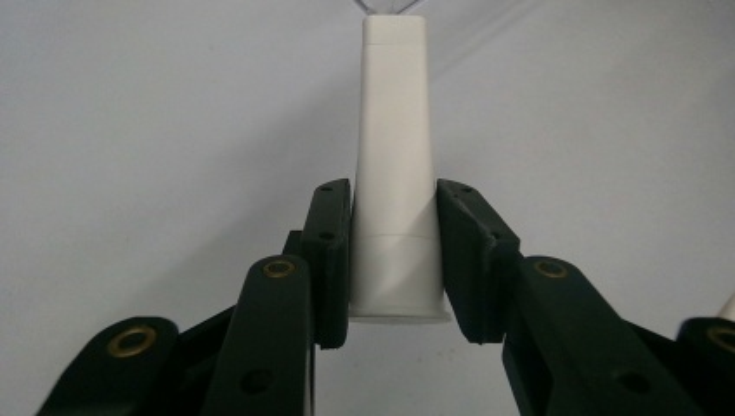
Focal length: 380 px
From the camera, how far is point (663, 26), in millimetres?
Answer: 237 mm
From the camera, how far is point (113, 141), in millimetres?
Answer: 176 mm
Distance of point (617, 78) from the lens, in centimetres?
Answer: 22.2 cm
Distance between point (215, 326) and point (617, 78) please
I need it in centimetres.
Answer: 25.4 cm
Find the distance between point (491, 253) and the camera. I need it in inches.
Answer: 3.1 in
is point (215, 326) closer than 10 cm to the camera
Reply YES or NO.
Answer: YES
